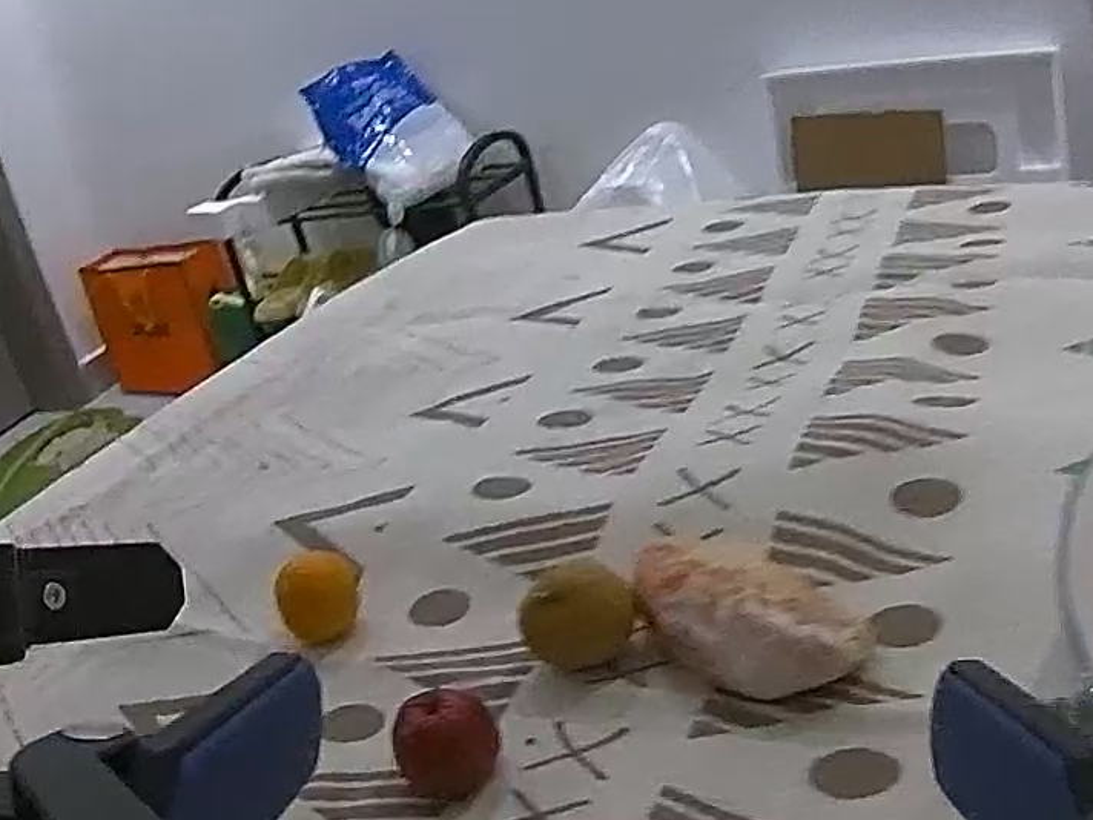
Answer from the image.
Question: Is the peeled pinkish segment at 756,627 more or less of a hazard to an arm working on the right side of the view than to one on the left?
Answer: More

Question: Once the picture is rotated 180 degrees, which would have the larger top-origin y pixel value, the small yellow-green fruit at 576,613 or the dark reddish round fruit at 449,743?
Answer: The small yellow-green fruit

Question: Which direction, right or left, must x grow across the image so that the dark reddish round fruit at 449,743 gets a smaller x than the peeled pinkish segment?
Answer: Right

